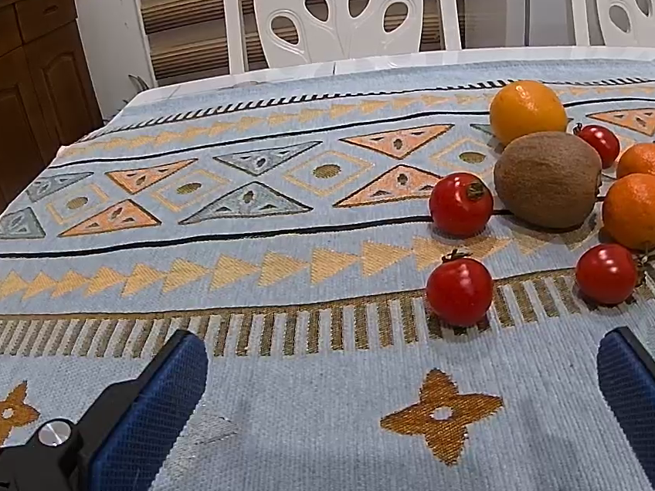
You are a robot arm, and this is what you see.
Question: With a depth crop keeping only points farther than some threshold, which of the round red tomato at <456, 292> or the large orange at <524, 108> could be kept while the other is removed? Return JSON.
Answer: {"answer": "the large orange"}

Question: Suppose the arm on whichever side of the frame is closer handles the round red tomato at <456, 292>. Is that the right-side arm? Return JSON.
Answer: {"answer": "yes"}

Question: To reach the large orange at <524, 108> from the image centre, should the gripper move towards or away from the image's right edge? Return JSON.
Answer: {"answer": "towards"}

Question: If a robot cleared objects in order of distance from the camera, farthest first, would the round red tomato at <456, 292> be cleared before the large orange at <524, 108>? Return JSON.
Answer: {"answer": "no"}

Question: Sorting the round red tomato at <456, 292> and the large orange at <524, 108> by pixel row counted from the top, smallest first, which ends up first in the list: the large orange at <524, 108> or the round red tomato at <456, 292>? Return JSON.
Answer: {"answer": "the large orange"}

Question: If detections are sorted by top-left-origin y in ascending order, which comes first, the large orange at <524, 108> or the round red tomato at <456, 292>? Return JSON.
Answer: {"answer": "the large orange"}

